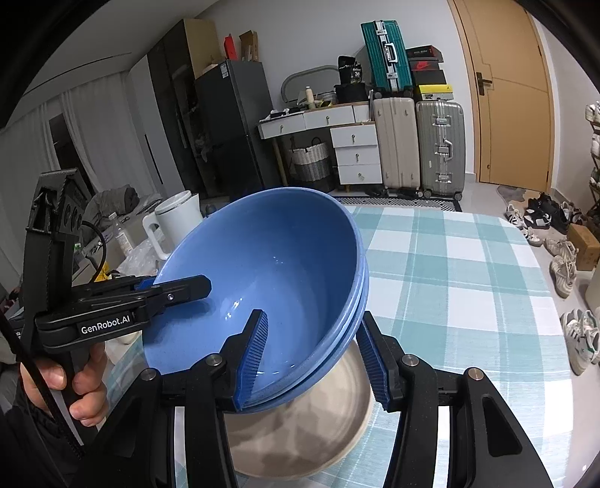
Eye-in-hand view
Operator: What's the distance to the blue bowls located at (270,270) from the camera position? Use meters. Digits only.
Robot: 0.20
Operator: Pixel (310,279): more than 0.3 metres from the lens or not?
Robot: no
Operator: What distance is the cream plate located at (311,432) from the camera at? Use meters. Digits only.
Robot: 0.20
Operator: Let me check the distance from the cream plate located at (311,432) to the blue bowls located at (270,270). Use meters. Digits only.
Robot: 0.18
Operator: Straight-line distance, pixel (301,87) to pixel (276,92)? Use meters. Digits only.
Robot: 0.35
